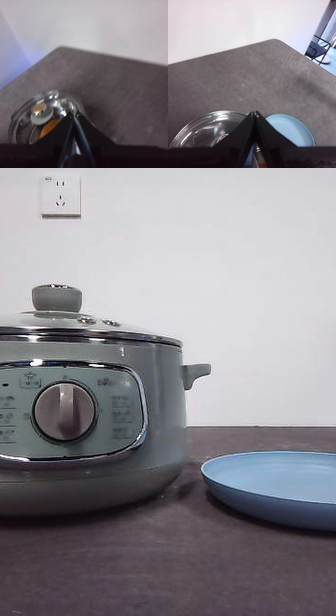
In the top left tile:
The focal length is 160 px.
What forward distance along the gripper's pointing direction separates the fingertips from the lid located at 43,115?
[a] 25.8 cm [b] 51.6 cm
a
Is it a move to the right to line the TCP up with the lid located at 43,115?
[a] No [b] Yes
a
